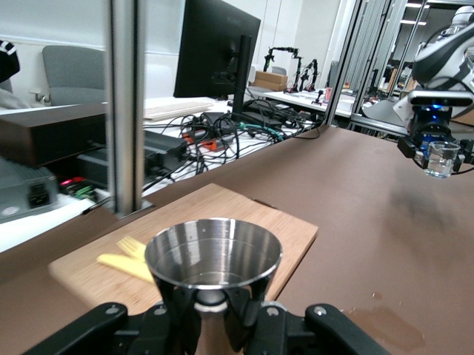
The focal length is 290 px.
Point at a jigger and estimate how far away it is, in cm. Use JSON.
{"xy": [212, 266], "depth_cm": 11.8}
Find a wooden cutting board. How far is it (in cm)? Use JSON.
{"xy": [98, 284], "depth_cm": 32.5}
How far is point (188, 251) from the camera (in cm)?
11.6
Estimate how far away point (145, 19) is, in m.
0.352
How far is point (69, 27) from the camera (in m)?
1.912
